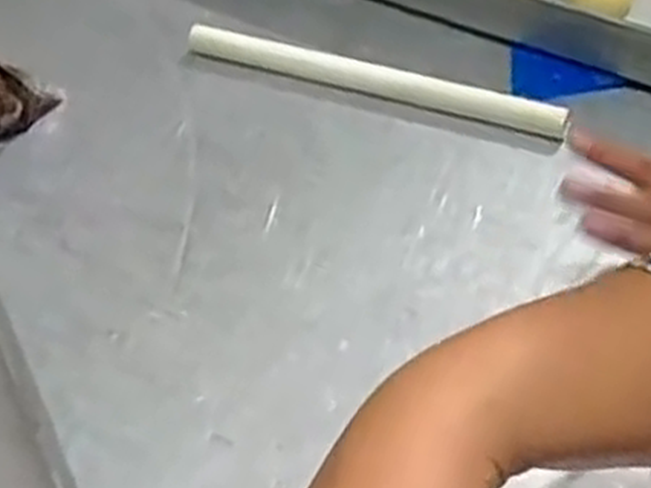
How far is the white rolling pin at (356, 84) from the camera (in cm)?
73.0
